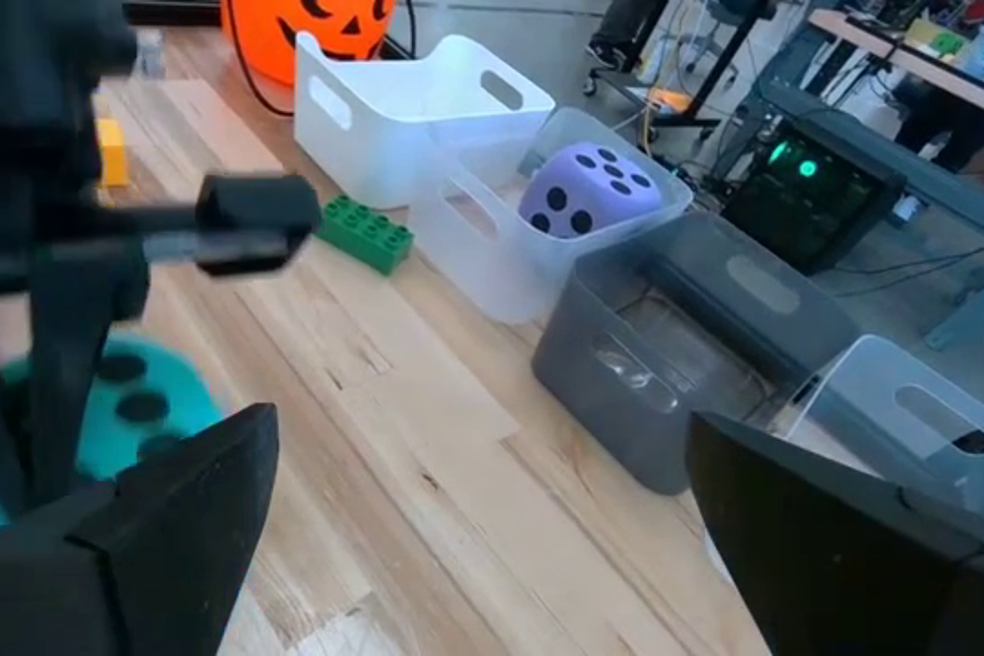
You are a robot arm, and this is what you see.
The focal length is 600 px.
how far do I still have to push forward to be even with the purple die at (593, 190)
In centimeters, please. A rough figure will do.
33 centimeters
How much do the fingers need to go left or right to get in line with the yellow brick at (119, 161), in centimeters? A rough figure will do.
21 centimeters to the left
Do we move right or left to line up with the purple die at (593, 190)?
Right
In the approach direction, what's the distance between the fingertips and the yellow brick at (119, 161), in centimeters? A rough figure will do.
30 centimeters
